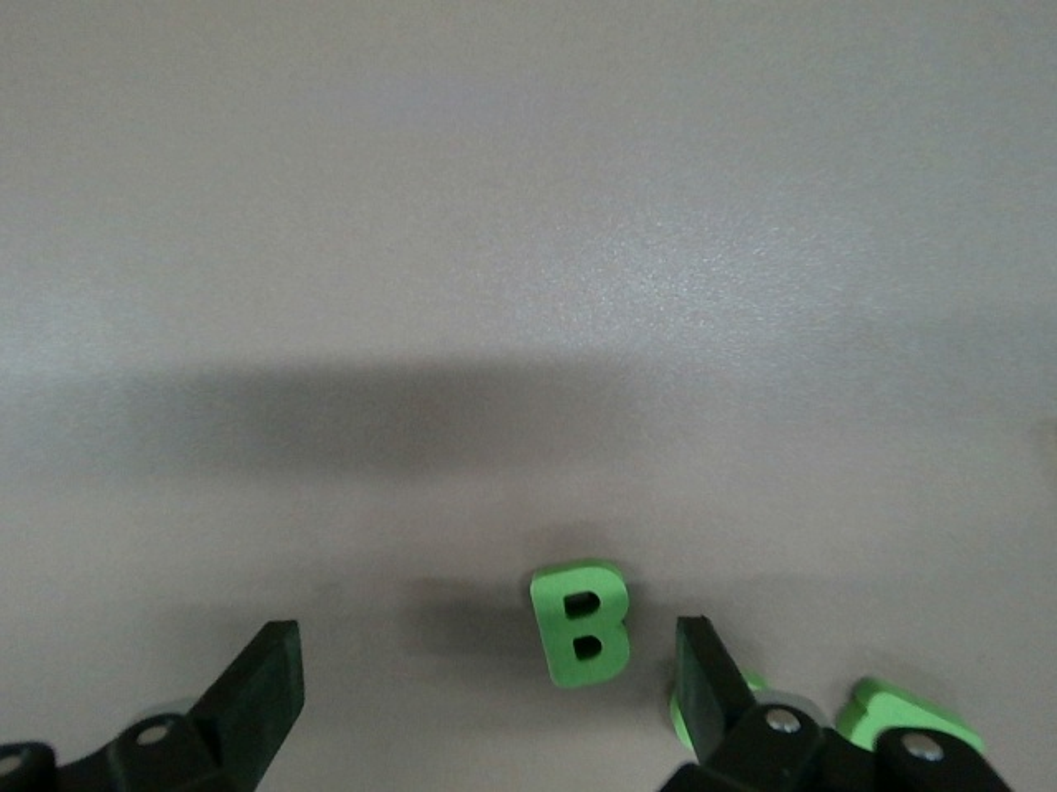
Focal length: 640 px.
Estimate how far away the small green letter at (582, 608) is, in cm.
16.8
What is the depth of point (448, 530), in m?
0.173
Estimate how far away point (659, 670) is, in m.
0.174
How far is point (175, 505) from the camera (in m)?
0.174
